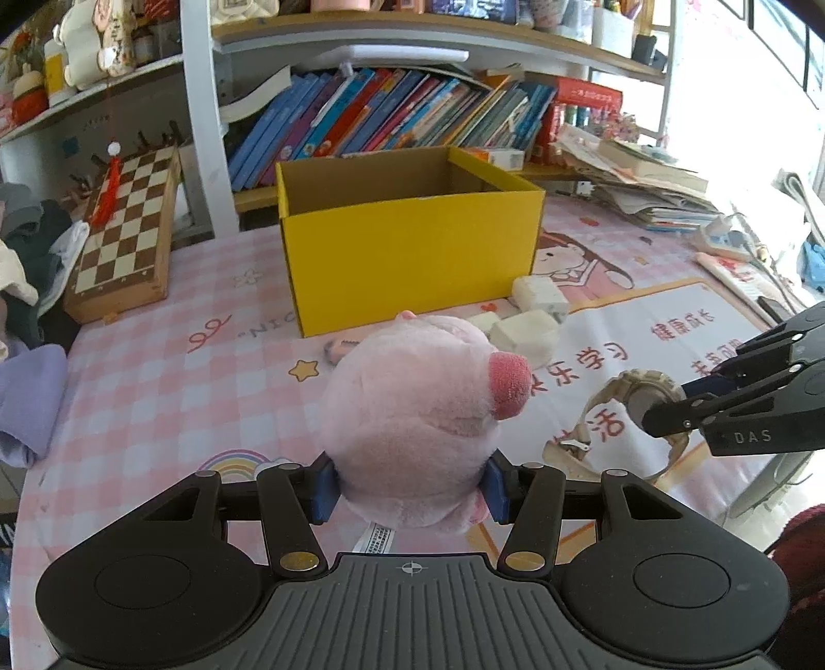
how wide is the plush pig, more than 90 millimeters? True or false?
=> false
Estimate the real-world distance between the cardboard box at [412, 257] and the plush pig at [419, 420]. Report lengths in millimeters.
=> 238 millimeters
Which one is farther, camera-wise: the cardboard box or the plush pig?
=> the cardboard box
